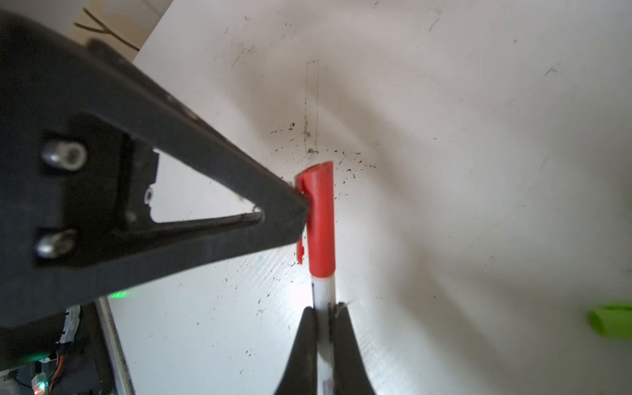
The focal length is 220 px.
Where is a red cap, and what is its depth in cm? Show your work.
Location: (314, 181)
Opposite edges: (313, 166), (316, 276)
Size in the image = sqrt((316 - 313)^2 + (276 - 166)^2) = 110 px
Physical size: about 3.8 cm
Distance = focal length * physical size / size in the image = 220 * 3.8 / 110 = 7.6 cm
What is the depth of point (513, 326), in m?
0.115
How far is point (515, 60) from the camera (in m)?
0.140
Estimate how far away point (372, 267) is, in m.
0.145
